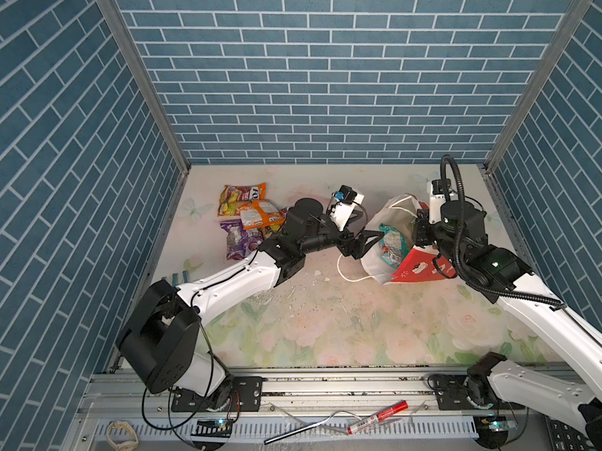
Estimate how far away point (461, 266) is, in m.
0.555
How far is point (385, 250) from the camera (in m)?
0.872
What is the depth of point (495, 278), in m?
0.511
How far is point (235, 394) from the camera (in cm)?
74.5
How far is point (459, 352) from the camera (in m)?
0.819
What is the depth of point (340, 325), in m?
0.858
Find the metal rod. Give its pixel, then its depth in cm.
(309, 427), 70.0 cm
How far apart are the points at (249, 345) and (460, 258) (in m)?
0.583
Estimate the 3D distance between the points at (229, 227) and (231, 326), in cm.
29.5
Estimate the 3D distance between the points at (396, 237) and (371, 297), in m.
0.183
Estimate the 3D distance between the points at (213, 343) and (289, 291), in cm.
23.3
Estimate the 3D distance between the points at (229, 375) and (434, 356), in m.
0.497
